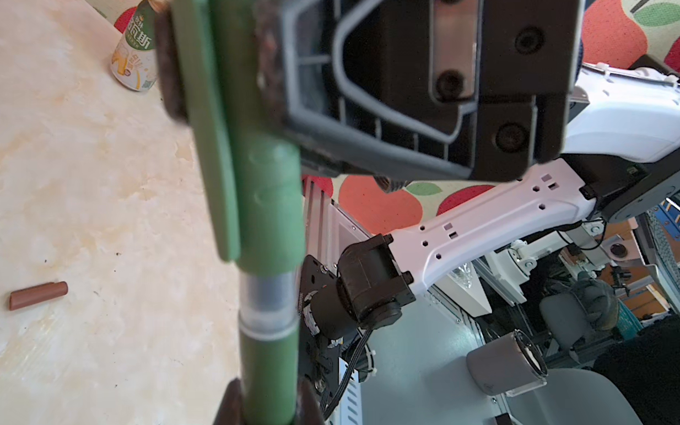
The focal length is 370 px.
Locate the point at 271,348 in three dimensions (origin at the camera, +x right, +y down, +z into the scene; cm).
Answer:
(-1.3, 2.3, 6.9)

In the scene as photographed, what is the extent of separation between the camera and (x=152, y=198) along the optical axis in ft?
1.33

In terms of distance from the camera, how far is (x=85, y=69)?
1.388 feet

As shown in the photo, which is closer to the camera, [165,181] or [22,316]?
[22,316]

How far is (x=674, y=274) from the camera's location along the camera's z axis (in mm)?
744

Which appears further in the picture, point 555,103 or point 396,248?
point 396,248

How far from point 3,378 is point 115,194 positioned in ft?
0.63

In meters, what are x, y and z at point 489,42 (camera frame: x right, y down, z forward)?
(0.039, -0.043, 0.107)

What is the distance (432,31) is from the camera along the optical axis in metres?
0.09

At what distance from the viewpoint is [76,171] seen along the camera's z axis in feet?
1.12

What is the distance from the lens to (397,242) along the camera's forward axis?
454mm

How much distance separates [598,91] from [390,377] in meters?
0.45

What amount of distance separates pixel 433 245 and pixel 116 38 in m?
0.54

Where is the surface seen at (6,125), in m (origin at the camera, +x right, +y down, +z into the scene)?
(-0.327, -0.079, 0.303)

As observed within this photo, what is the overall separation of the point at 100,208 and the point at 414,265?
34.4 cm

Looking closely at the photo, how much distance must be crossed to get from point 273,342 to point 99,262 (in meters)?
0.33

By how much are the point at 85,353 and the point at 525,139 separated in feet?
1.06

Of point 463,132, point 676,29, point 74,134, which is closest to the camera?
point 463,132

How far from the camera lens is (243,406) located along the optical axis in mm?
78

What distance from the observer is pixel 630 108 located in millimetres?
309

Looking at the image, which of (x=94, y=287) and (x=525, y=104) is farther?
(x=94, y=287)

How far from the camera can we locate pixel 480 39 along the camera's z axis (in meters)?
0.10

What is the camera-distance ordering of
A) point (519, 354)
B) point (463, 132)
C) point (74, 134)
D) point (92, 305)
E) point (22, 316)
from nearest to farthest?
point (463, 132) → point (22, 316) → point (92, 305) → point (74, 134) → point (519, 354)
